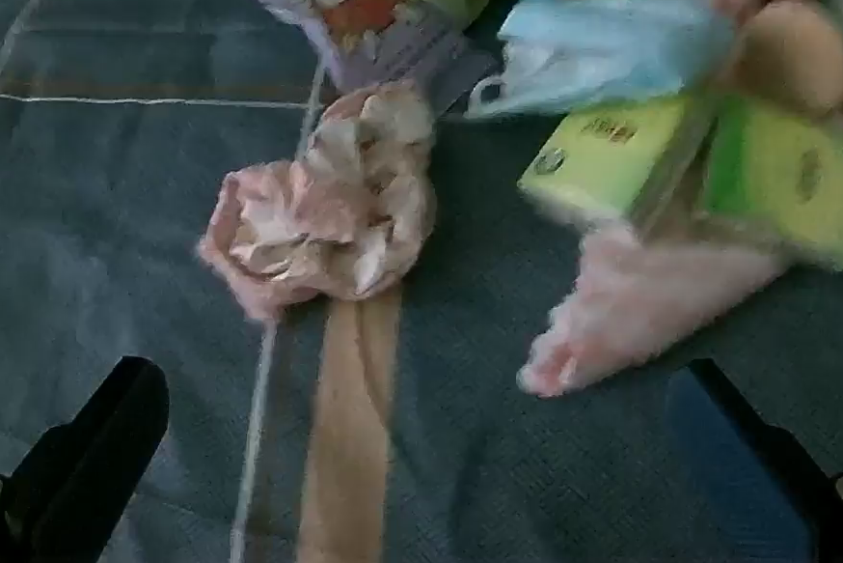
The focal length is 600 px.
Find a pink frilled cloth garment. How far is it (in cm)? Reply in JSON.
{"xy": [338, 220], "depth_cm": 18.2}
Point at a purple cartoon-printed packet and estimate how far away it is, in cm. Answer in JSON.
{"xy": [369, 28], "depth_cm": 22.2}
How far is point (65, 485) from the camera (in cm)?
6.5
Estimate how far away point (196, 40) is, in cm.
27.1
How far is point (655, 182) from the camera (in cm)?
17.2
